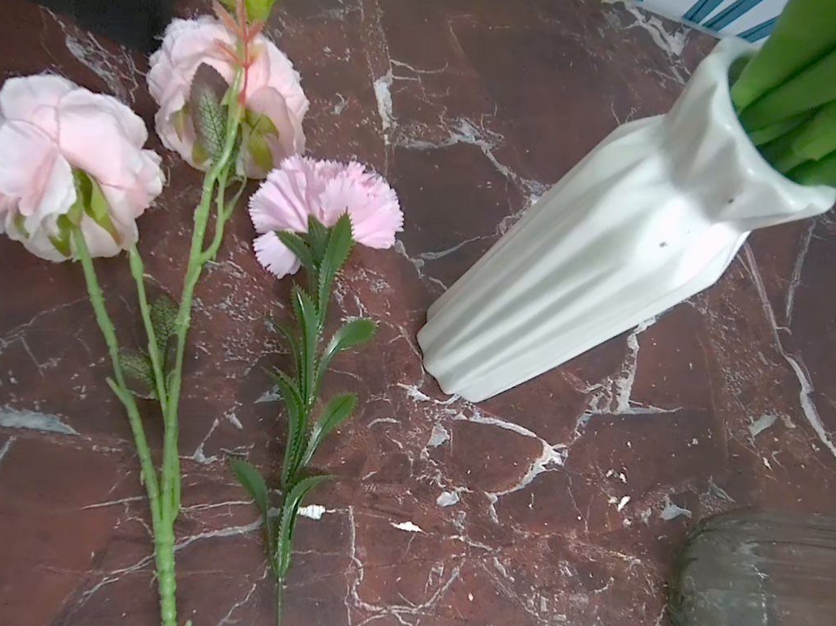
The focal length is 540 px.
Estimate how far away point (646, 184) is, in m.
0.17
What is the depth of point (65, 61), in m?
0.28
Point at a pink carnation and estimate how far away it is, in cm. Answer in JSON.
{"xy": [327, 189], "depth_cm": 24.4}
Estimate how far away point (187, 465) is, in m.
0.25
